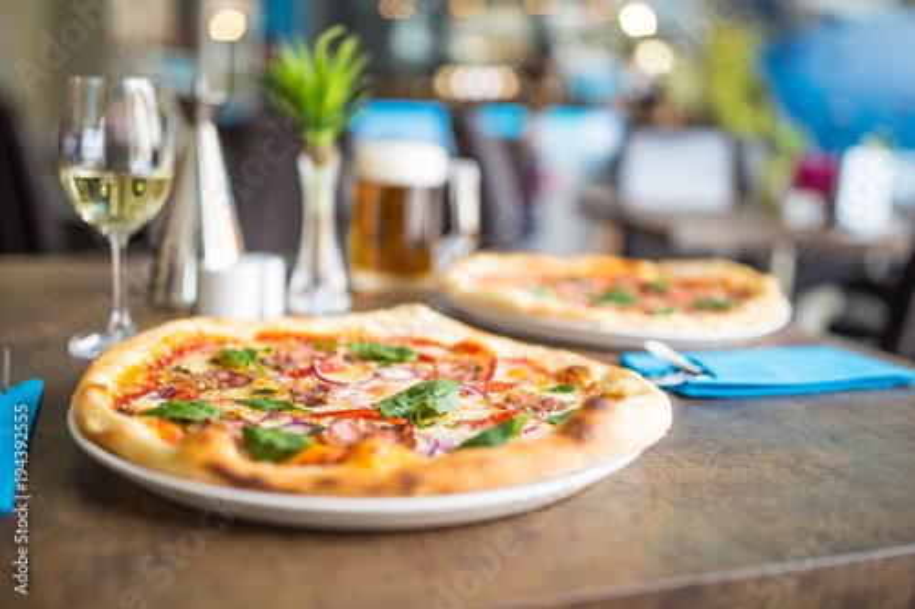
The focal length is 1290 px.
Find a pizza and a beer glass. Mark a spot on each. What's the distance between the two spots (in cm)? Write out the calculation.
Pizza: pixel (359, 405), depth: about 74.4 cm
Beer glass: pixel (409, 214), depth: about 116.3 cm
Offset in the image plane: about 14.0 cm
Depth offset = 116.3 - 74.4 = 41.9 cm
Straight-line distance = sqrt(offset in the image plane^2 + depth offset^2) = sqrt(14.0^2 + 41.9^2) = 44.2 cm
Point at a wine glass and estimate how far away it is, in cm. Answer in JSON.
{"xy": [114, 176], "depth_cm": 85.9}
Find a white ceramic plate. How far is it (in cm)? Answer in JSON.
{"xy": [348, 505], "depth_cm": 60.1}
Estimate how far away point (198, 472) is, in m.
0.615
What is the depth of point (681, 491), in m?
0.687
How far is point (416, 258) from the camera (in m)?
1.179
